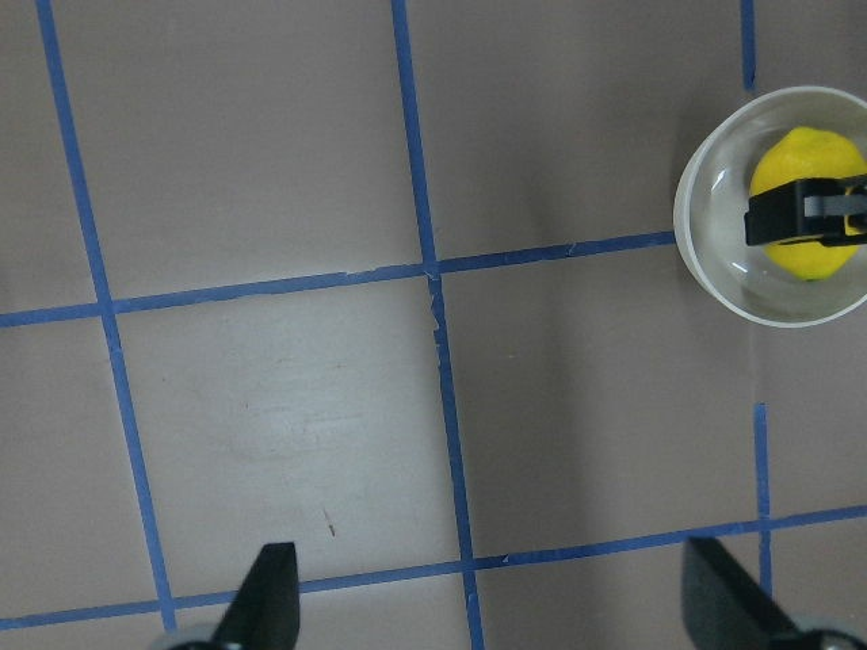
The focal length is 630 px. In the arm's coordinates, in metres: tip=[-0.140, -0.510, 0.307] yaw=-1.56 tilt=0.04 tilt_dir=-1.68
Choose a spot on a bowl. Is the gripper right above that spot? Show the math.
Bowl: at (736, 271)
Spot straight below the gripper: (438, 354)
Error right in the picture ~ 0.219 m
Error up in the picture ~ 0.058 m
Picture right, in the arm's axes = (cos(yaw), sin(yaw)) = (cos(-1.56), sin(-1.56)) = (0.011, -1.000)
Picture up, in the arm's axes = (-sin(yaw), cos(yaw)) = (1.000, 0.011)
Move = error right * picture right + error up * picture up = 0.219 * (0.011, -1.000) + 0.058 * (1.000, 0.011) = (0.060, -0.218) m
Target = tip + move = (-0.140, -0.510) + (0.060, -0.218) = (-0.080, -0.728) m
Length of the move = sqrt(0.060**2 + (-0.218)**2) = 0.226 m
Lined up (within 0.02 m)? 0.226 >= 0.02, so no
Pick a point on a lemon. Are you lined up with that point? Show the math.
Lemon: at (808, 152)
Spot straight below the gripper: (438, 354)
Error right in the picture ~ 0.230 m
Error up in the picture ~ 0.134 m
Picture right, in the arm's axes = (cos(yaw), sin(yaw)) = (cos(-1.56), sin(-1.56)) = (0.011, -1.000)
Picture up, in the arm's axes = (-sin(yaw), cos(yaw)) = (1.000, 0.011)
Move = error right * picture right + error up * picture up = 0.230 * (0.011, -1.000) + 0.134 * (1.000, 0.011) = (0.137, -0.229) m
Target = tip + move = (-0.140, -0.510) + (0.137, -0.229) = (-0.003, -0.739) m
Length of the move = sqrt(0.137**2 + (-0.229)**2) = 0.267 m
Lined up (within 0.02 m)? 0.267 >= 0.02, so no
